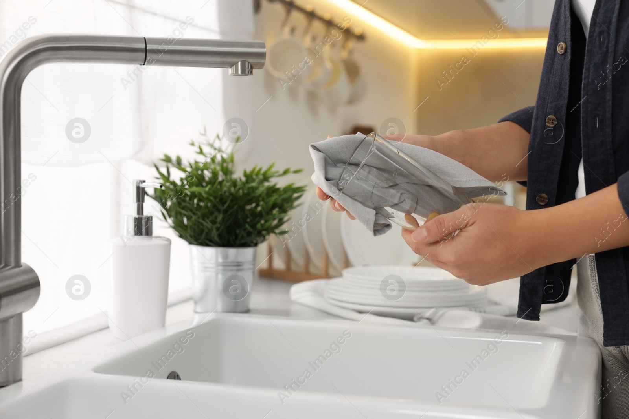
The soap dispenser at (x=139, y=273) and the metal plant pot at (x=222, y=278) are 173 millimeters apart.
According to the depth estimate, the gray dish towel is 940 millimeters from the camera.
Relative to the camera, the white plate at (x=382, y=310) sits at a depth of 1280 millimeters.
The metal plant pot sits 1258 millimeters from the camera.
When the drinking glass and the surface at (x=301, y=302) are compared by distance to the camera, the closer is the drinking glass.
